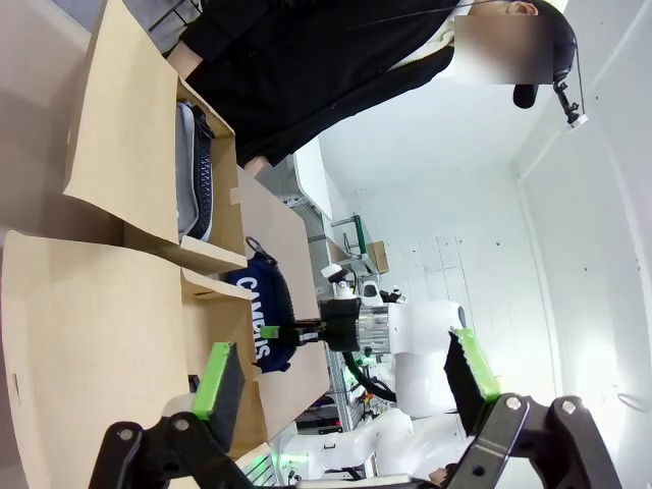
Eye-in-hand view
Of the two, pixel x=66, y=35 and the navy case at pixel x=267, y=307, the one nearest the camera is pixel x=66, y=35.
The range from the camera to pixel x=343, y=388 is 178.1 cm.
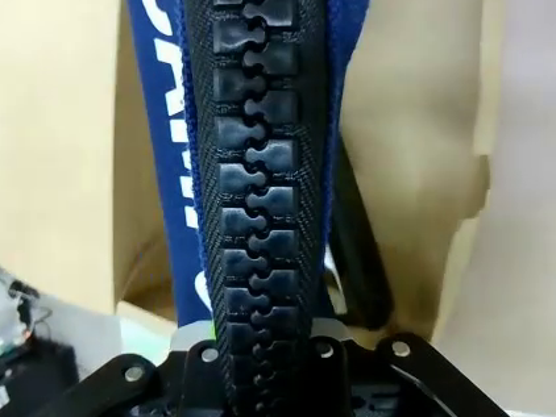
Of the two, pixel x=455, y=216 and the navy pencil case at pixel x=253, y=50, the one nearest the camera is the navy pencil case at pixel x=253, y=50.
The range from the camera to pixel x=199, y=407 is 10.2 cm.
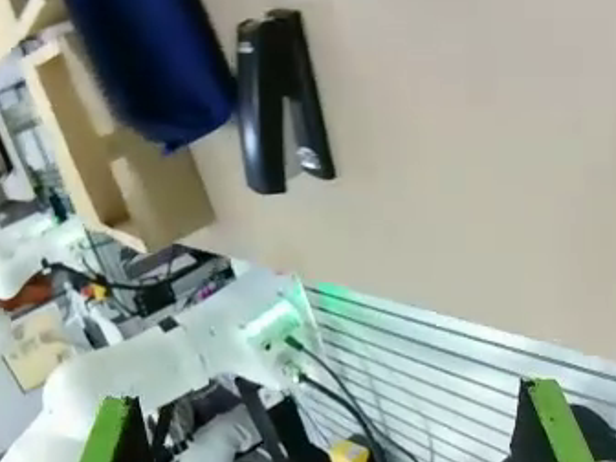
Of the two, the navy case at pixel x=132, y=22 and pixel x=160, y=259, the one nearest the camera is the navy case at pixel x=132, y=22.
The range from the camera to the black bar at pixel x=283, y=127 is 42.6 cm.
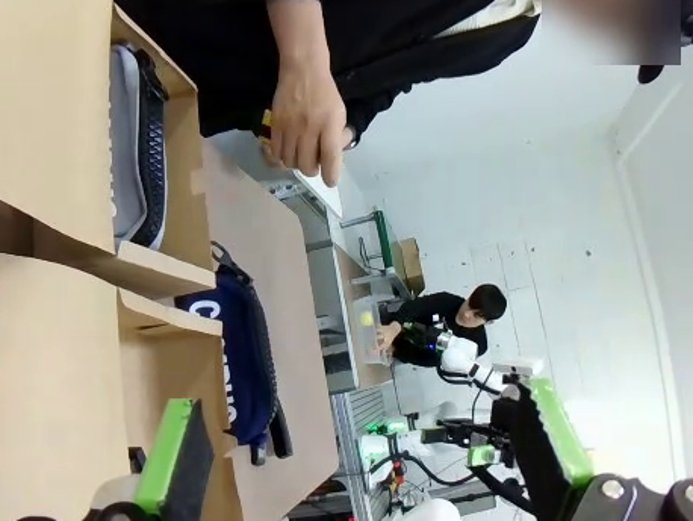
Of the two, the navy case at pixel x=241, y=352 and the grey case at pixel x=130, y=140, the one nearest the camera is the grey case.
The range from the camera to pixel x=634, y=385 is 306.4 cm.
